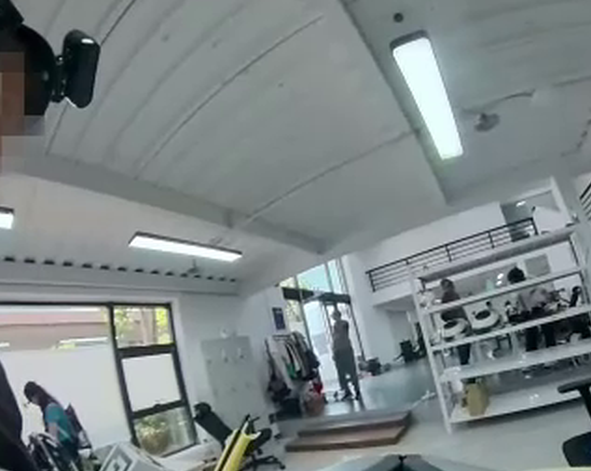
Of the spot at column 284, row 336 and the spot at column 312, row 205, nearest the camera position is the spot at column 312, row 205.
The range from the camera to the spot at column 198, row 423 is three hundred centimetres.
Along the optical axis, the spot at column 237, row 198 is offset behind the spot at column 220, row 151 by sixty-four centimetres.
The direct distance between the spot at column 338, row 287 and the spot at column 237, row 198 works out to three hundred five centimetres.
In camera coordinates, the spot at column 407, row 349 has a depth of four hundred ninety-six centimetres.
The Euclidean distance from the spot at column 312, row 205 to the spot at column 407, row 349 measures three hundred fifty-eight centimetres.
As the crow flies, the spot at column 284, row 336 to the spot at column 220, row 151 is three hundred sixty-four centimetres.
